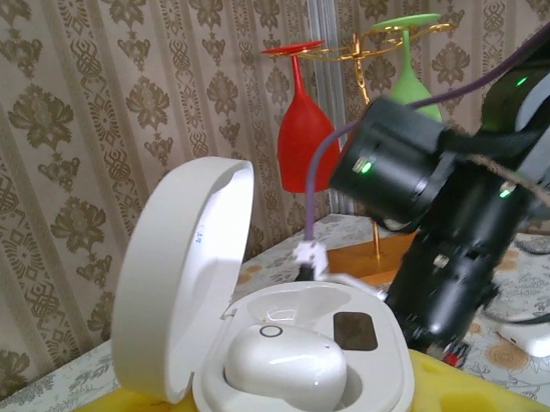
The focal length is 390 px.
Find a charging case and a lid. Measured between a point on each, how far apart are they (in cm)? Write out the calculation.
Charging case: pixel (153, 339), depth ≈ 5.4 cm
Lid: pixel (182, 261), depth ≈ 5.4 cm
Difference in the image plane ≈ 1.2 cm
Depth difference = 5.4 - 5.4 = 0.0 cm
Distance = √(difference in the image plane² + depth difference²) = √(1.2² + 0.0²) = 1.2 cm
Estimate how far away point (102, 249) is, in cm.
52.7
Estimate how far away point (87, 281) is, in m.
0.516
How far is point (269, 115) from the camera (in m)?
0.752
